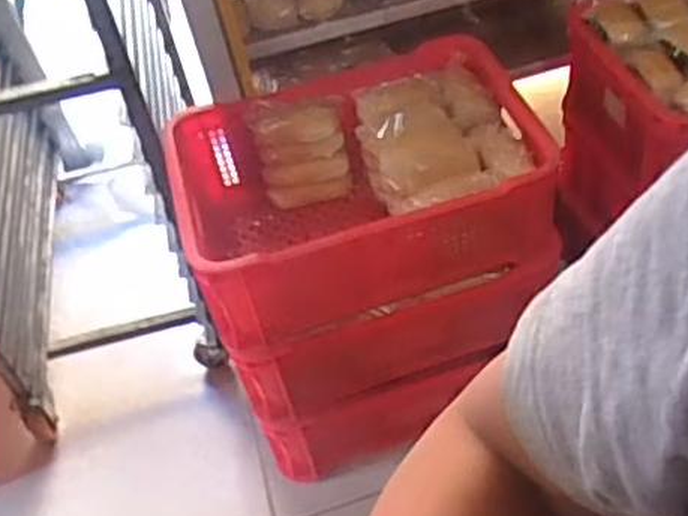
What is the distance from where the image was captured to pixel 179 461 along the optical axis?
146.4 centimetres

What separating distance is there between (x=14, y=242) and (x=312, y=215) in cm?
60.1

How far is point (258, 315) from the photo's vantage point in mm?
1129

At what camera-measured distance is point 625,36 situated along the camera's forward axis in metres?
1.22

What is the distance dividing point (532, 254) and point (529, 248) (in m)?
0.01

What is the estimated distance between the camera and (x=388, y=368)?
129.3cm

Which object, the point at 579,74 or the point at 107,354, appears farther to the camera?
the point at 107,354

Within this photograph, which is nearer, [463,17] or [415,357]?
[415,357]

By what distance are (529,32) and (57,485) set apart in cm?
120.1

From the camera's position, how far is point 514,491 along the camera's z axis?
0.34 metres

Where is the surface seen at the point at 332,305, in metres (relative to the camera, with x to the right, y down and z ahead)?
(-0.016, 0.065, 1.162)

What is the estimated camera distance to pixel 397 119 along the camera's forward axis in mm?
1209

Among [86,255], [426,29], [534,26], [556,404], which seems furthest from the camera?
[86,255]

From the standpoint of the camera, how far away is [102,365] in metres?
1.59

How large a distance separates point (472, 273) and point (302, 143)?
1.104 feet

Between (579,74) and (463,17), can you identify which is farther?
(463,17)

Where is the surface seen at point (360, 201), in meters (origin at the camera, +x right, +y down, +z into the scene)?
(0.027, -0.092, 1.376)

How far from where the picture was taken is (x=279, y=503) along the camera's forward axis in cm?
139.9

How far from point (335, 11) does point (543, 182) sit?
0.47m

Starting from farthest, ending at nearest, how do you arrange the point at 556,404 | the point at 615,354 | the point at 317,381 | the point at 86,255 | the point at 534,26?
the point at 86,255 → the point at 534,26 → the point at 317,381 → the point at 556,404 → the point at 615,354

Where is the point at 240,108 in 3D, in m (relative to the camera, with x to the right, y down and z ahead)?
(-0.153, -0.222, 1.264)

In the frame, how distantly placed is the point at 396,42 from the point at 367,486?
2.466 feet

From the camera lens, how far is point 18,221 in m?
1.62
